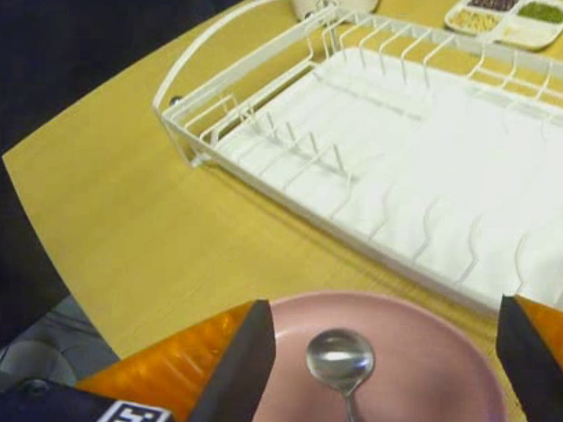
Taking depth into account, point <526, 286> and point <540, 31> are 38cm apart.
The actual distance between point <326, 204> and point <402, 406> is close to 19cm.
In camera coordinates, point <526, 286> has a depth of 27cm.
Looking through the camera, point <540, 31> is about 43cm away.
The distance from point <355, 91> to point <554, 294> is 31cm.
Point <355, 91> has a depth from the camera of 45cm.
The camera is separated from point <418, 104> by 41cm.
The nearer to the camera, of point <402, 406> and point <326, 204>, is point <402, 406>.
